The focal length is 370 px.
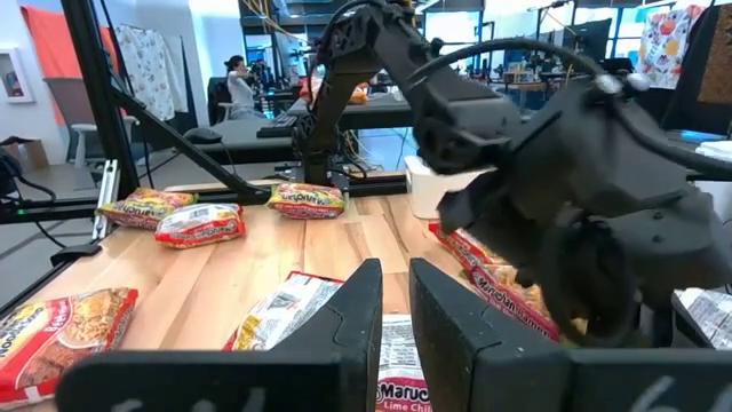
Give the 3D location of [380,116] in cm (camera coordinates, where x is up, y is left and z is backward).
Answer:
(26.8, -4.8, -108.2)

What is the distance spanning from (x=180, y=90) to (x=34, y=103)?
1353 millimetres

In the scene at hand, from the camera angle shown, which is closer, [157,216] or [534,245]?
[534,245]

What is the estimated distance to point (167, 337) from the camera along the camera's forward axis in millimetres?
373

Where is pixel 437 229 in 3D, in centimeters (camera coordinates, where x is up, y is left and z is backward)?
(-3.1, -10.8, -54.7)

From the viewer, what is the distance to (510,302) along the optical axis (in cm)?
36.0

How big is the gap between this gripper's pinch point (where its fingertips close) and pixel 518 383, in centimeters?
6.4

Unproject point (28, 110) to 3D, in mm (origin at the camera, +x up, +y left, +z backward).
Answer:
(918, 3145, -3455)

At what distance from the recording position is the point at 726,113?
4649 mm

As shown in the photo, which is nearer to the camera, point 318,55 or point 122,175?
point 318,55

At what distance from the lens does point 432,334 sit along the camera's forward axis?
0.08m

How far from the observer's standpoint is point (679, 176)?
0.19 m

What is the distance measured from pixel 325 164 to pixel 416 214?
21.0 centimetres

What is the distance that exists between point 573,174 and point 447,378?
0.529 ft

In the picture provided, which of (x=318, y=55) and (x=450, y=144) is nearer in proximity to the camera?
(x=450, y=144)

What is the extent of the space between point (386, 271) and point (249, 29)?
503.4cm

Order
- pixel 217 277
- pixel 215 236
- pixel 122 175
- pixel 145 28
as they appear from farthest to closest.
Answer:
pixel 145 28, pixel 122 175, pixel 215 236, pixel 217 277

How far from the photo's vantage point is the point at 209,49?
469.6cm

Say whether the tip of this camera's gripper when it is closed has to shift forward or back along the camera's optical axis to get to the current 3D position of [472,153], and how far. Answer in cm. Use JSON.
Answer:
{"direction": "forward", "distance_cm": 14.3}

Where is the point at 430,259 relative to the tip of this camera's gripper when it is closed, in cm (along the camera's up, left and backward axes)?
(-5.0, -8.0, -39.4)

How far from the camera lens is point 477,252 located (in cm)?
43.9

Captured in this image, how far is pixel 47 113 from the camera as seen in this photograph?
3.50 metres

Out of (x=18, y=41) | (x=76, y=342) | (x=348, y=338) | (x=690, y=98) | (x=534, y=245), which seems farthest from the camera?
(x=690, y=98)

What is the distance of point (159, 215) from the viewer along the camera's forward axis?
23.86 inches

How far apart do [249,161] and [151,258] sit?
50.8 centimetres

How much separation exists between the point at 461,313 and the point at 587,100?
0.18 m

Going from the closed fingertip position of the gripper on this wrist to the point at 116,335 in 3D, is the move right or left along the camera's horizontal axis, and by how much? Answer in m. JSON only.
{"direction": "left", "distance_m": 0.243}
